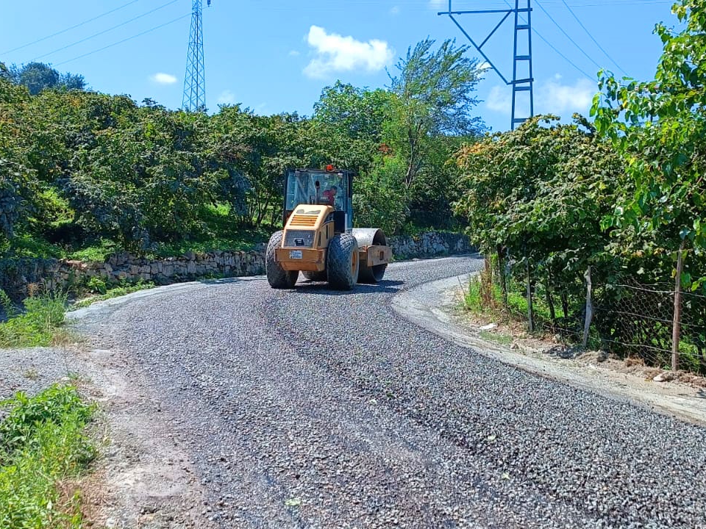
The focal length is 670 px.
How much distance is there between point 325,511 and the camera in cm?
419

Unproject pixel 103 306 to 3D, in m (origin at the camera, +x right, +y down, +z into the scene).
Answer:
(-5.00, 0.85, 13.73)

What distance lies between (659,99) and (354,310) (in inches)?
260

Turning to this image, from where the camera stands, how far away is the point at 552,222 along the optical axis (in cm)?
943

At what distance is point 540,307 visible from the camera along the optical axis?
39.9 ft

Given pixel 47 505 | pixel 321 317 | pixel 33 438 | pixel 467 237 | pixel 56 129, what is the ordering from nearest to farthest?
pixel 47 505
pixel 33 438
pixel 321 317
pixel 56 129
pixel 467 237

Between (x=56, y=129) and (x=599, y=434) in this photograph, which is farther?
(x=56, y=129)

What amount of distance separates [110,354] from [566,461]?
20.0 ft

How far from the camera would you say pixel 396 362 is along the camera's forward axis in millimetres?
8077

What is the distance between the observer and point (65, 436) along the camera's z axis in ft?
16.7

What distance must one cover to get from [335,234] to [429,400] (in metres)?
9.21

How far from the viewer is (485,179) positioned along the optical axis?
11.5 meters

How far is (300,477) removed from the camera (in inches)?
185

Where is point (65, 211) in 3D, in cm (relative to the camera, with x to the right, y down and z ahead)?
(-817, -152, 1956)

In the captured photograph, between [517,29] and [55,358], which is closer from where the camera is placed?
[55,358]

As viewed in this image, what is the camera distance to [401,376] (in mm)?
7434

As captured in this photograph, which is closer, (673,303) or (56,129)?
(673,303)

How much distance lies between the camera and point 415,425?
584 cm

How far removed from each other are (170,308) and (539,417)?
824cm

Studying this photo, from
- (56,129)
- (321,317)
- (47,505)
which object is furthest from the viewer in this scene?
(56,129)

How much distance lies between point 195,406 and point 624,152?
213 inches

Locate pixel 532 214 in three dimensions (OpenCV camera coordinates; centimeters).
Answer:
(265, -74, 976)

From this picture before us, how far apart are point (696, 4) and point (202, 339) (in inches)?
289
